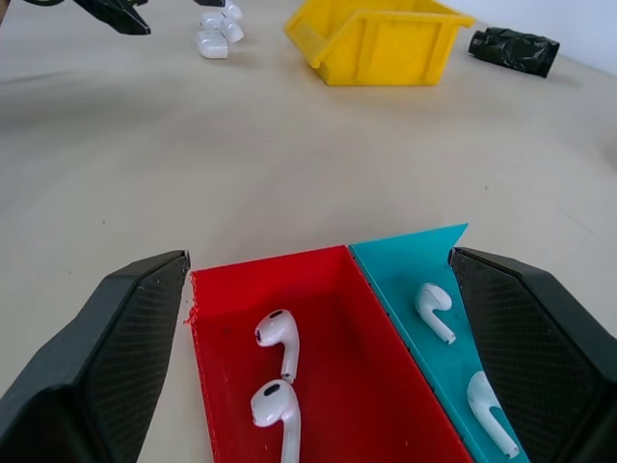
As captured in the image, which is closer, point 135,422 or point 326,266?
point 135,422

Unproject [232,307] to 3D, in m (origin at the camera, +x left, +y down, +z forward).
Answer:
(0.037, 0.040, 0.198)

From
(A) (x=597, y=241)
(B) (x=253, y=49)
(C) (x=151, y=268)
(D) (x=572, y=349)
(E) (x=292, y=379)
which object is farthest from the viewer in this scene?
(B) (x=253, y=49)

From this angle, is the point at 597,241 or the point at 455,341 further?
the point at 597,241

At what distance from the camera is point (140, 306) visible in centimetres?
7.2

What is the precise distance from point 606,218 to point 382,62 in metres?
0.260

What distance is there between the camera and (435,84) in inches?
18.50

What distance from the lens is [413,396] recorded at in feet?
0.513

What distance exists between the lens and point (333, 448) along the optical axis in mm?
161

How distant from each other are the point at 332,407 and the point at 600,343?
13.3cm

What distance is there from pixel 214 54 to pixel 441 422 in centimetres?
44.2

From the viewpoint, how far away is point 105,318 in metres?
0.064

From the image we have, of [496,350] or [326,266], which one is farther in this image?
[326,266]

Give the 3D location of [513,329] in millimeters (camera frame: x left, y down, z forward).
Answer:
(-41, 19, 74)

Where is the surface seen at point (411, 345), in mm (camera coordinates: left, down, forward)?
(-46, 48, 160)

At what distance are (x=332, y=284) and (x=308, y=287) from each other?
1.4 cm

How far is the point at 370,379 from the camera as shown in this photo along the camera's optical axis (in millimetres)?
185

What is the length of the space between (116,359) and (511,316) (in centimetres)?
7.4

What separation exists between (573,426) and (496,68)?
0.632m

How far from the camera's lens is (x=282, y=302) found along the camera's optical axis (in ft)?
0.686

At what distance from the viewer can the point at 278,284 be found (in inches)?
7.81

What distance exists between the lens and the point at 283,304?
210 mm

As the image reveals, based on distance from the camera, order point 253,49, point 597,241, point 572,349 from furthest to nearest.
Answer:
point 253,49, point 597,241, point 572,349
